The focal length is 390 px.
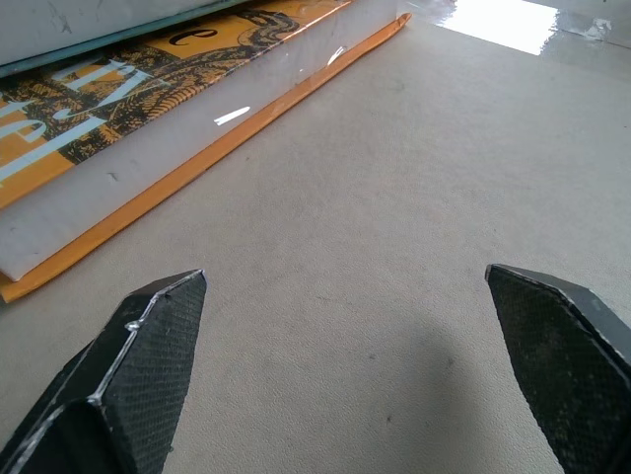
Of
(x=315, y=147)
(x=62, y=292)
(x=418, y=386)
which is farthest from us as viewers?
(x=315, y=147)

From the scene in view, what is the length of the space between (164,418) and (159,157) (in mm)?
89

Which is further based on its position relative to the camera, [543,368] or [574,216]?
[574,216]

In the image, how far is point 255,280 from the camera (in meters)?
0.12

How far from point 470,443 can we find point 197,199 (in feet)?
0.36

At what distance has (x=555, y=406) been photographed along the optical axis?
0.232 ft

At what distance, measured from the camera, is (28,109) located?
131mm

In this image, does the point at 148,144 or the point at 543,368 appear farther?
the point at 148,144

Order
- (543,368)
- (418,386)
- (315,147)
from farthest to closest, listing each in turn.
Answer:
(315,147), (418,386), (543,368)

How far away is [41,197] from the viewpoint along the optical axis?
10.8 centimetres

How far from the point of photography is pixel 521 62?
0.19 metres

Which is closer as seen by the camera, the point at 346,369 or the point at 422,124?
the point at 346,369

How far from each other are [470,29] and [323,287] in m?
0.18

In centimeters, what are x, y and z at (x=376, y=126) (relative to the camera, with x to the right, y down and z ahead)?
(2.7, -4.5, 16.1)

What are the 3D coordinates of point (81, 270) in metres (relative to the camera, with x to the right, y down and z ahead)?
(-0.073, 0.011, 0.123)

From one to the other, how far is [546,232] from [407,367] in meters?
0.07

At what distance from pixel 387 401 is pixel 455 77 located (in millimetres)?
152

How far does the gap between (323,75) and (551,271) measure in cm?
12.7

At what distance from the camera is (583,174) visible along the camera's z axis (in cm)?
14.1

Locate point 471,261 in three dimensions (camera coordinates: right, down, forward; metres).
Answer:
(0.050, 0.008, 0.119)

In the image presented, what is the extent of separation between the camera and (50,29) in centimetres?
13.8

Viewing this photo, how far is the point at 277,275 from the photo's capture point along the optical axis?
0.12 meters

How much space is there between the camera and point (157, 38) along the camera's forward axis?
0.16m
